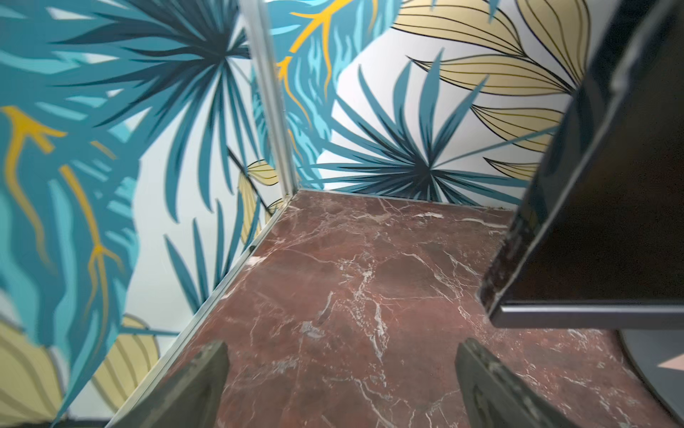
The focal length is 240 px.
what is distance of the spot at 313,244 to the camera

About 41.2 centimetres.

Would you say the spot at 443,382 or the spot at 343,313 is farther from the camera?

The spot at 343,313.

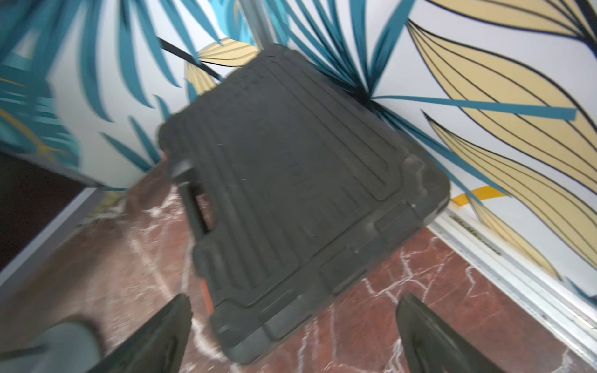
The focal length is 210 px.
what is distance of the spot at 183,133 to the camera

About 33.5 centimetres.

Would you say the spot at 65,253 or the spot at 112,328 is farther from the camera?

The spot at 65,253.

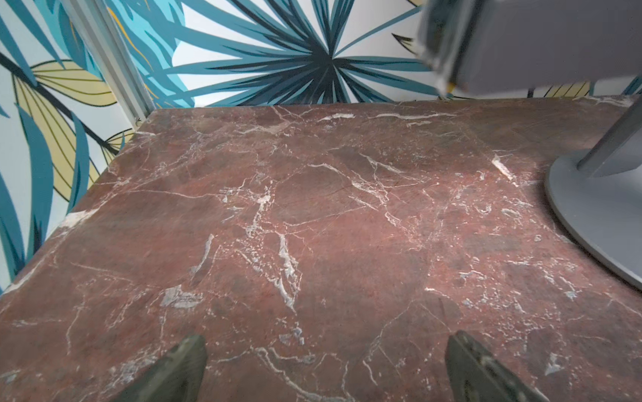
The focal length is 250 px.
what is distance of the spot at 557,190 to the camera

About 24.6 centimetres.

